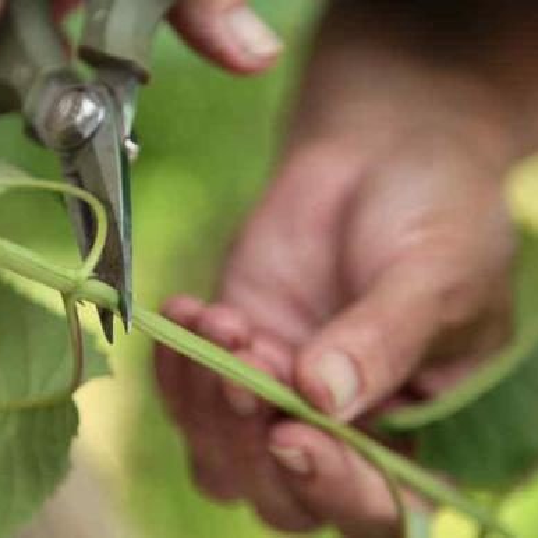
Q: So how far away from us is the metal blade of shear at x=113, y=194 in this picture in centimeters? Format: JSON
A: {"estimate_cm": 39.1}
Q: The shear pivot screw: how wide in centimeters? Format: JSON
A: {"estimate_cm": 1.2}
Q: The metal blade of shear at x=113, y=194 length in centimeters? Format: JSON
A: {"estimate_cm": 4.9}
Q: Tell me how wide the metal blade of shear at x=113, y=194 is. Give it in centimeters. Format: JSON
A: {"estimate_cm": 1.1}
